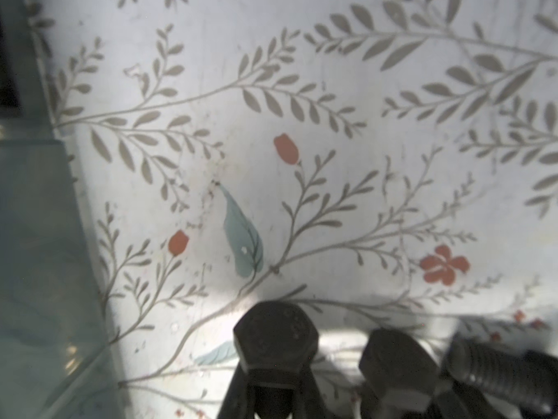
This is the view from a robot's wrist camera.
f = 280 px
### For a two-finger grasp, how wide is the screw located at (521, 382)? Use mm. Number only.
13

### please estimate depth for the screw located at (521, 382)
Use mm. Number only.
87

